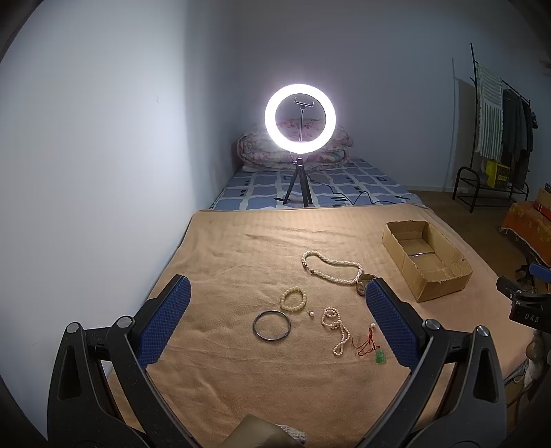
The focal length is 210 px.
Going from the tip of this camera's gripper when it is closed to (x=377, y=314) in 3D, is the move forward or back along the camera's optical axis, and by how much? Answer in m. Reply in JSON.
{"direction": "back", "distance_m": 0.040}

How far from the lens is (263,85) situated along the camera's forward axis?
4.923ft

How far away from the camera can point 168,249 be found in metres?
0.563

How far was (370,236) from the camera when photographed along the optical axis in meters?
0.616

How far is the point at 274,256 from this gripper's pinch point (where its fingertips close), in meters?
0.431

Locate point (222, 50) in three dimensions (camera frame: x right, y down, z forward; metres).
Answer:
(-0.317, -1.004, 0.958)

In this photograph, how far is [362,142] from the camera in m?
1.720

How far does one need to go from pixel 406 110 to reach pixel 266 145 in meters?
1.433

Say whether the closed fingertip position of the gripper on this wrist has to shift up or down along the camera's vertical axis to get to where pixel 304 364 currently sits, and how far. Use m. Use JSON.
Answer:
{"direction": "down", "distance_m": 0.208}

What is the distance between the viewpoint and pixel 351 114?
1607 mm

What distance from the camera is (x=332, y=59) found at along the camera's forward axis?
1373mm

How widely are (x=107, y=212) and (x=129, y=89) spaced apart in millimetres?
284

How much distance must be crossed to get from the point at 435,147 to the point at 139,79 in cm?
243.5

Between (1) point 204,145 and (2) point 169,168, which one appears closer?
(2) point 169,168

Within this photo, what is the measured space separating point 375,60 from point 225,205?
1.788 metres

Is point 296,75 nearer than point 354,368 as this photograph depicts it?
No

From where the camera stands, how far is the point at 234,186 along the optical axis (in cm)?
113.4

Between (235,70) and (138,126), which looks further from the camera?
(235,70)

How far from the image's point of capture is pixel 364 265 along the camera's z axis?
502 mm

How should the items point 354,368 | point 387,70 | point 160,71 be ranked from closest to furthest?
1. point 354,368
2. point 160,71
3. point 387,70

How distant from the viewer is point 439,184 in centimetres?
186.0

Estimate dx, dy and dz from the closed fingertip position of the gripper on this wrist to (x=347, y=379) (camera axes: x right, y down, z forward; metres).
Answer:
(0.115, 0.224, 0.122)

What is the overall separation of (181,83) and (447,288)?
977 millimetres

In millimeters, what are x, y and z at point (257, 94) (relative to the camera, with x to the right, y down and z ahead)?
(-150, -1010, 1537)

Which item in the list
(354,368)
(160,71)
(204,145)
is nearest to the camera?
(354,368)

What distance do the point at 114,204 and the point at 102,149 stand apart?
0.387 feet

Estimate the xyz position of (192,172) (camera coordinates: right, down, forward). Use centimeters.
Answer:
(-31.1, -16.7, 74.0)
